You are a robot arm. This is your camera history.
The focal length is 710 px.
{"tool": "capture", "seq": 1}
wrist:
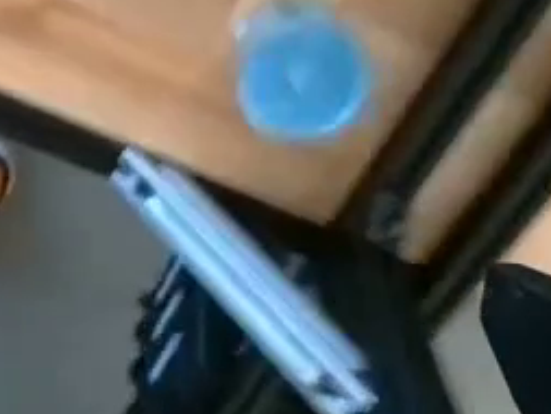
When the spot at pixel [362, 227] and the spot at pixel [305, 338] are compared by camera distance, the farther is the spot at pixel [362, 227].
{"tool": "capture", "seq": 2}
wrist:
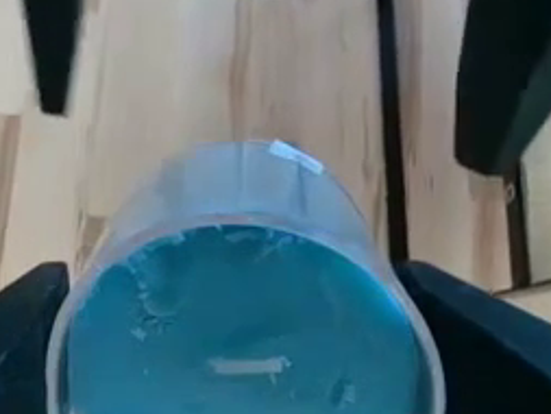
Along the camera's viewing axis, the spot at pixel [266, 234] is 9.0 cm out.
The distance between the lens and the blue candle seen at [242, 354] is 9.3 cm.
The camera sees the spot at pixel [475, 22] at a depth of 12.9 cm.
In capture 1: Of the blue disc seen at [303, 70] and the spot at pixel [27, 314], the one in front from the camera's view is the blue disc seen at [303, 70].
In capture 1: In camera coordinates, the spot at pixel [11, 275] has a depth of 139.9 cm.
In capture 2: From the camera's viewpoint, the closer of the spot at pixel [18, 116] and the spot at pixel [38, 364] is the spot at pixel [38, 364].
